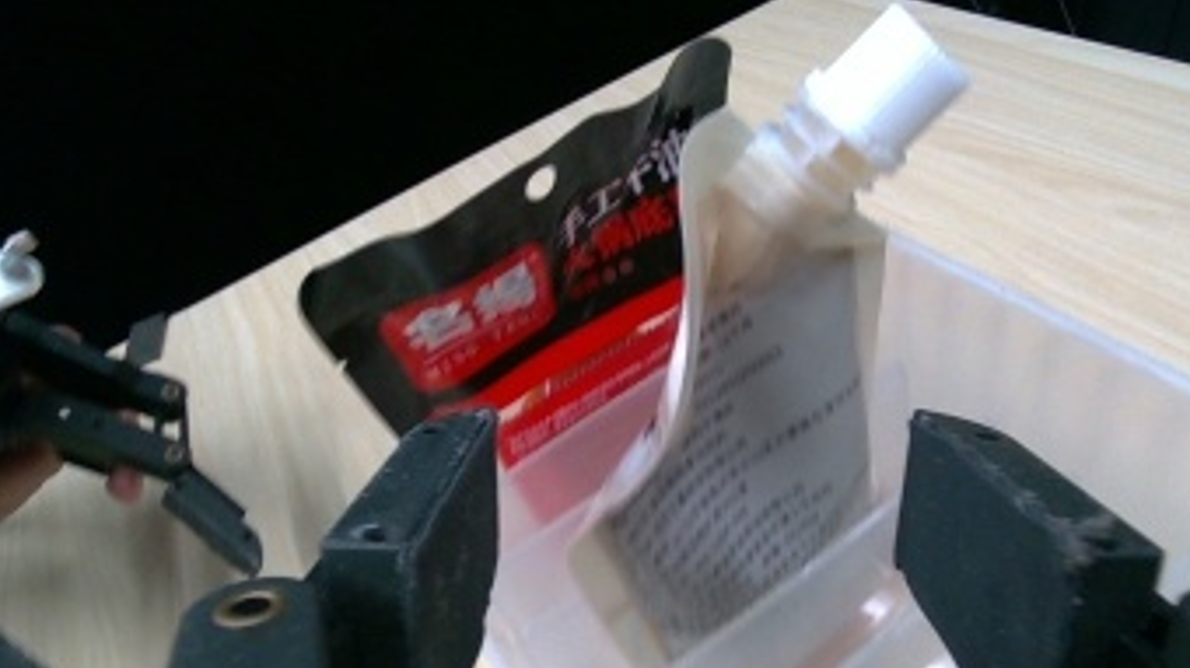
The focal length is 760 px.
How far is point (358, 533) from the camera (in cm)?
6.8
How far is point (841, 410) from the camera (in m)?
0.17
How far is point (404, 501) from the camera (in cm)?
7.4
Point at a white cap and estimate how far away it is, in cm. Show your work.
Location: (890, 82)
Opposite edges: (849, 51), (923, 125)
Size in pixels = √((923 − 849)² + (125 − 51)²) = 105 px
Actual size ≈ 1.6 cm
Distance = focal length × actual size / size in pixels = 760 × 1.6 / 105 = 11.6 cm
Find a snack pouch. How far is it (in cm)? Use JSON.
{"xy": [498, 309], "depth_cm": 19.0}
